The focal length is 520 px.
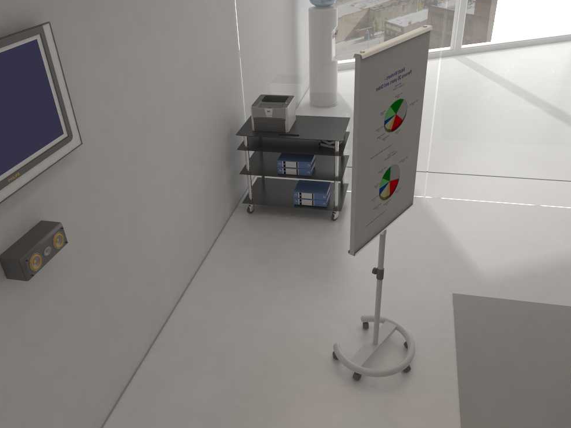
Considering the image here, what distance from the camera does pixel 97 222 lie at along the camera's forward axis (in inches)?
114

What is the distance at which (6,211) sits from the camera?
2.22 m

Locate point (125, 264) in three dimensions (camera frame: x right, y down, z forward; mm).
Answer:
(-1002, 316, 3236)

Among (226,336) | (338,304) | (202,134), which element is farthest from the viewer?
(202,134)

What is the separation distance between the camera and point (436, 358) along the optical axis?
3463 millimetres

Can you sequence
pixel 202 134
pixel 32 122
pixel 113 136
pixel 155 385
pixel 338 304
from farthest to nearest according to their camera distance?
pixel 202 134 > pixel 338 304 > pixel 155 385 > pixel 113 136 > pixel 32 122

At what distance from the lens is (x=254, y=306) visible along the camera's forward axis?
398 centimetres

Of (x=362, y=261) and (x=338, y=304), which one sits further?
(x=362, y=261)

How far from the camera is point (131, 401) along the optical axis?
10.7 feet

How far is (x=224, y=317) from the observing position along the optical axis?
3891mm

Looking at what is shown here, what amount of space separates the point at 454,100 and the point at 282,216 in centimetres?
194

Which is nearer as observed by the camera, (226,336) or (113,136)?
(113,136)

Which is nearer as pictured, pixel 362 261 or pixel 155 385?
pixel 155 385

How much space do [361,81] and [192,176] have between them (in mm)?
2172

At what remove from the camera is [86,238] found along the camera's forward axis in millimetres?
2803

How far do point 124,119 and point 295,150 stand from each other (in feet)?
6.40

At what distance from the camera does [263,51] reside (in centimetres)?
491

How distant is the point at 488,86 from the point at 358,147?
9.01 ft

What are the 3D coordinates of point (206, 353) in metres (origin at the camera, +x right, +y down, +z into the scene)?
(-0.55, 0.97, 3.59)

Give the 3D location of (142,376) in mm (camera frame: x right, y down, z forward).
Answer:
(-956, 1084, 3435)

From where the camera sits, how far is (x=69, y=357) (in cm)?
274

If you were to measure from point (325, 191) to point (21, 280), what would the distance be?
3.13m

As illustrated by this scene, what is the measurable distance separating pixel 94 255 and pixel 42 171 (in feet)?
2.28
